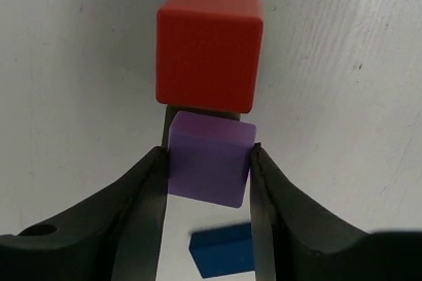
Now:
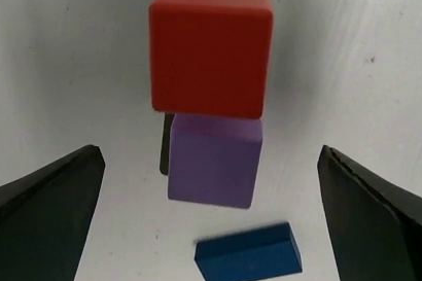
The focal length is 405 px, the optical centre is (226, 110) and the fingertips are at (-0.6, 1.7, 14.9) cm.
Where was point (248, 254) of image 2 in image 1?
[240, 246]
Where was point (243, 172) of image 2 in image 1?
[234, 172]
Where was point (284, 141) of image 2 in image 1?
[279, 140]
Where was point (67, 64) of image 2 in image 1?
[79, 59]
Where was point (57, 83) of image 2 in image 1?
[69, 76]
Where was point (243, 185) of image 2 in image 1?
[234, 185]
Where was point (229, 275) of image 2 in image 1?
[220, 265]
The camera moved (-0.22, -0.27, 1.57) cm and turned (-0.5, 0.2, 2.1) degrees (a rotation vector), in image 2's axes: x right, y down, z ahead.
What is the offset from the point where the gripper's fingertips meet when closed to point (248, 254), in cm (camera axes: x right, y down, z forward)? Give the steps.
Match in image 1: (240, 246)
Lens distortion: small
Without the rotation = (240, 246) rotated by (0.5, -0.2, -2.1) degrees = (243, 241)
Parallax in y = 241 - 254 = -13 px
Pixels from centre = 241 - 110 = 131 px
Depth = (focal length * move down - pixels from centre * move ahead) / parallax = (405 * (-0.27) - 131 * 1.57) / (-13) = (-109.35 - 205.67) / (-13) = -315.02 / (-13) = 24.2 cm
Right of the camera = (x - centre x) * depth / focal length = (248 - 226) * 24.2 / 405 = 1.3 cm
Down from the camera = (y - centre y) * depth / focal length = (254 - 110) * 24.2 / 405 = 8.6 cm
Offset = (right, down, depth) - fingertips = (1.3, 8.6, 24.2) - (-0.6, 1.7, 14.9) = (1.9, 6.9, 9.3) cm
Between the fingers? no
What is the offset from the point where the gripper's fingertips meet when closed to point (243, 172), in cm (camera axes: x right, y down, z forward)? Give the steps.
Match in image 1: (234, 172)
Lens distortion: small
Without the rotation = (234, 172) rotated by (0.5, -0.2, -2.1) degrees = (235, 168)
Parallax in x = 235 - 243 = -8 px, too small to triangulate
Estimated depth: about 13.6 cm
Right of the camera = (x - centre x) * depth / focal length = (243 - 226) * 13.6 / 405 = 0.6 cm
Down from the camera = (y - centre y) * depth / focal length = (172 - 110) * 13.6 / 405 = 2.1 cm
Offset = (right, down, depth) - fingertips = (0.6, 2.1, 13.6) - (-0.6, 1.7, 14.9) = (1.2, 0.4, -1.3) cm
Between the fingers? yes
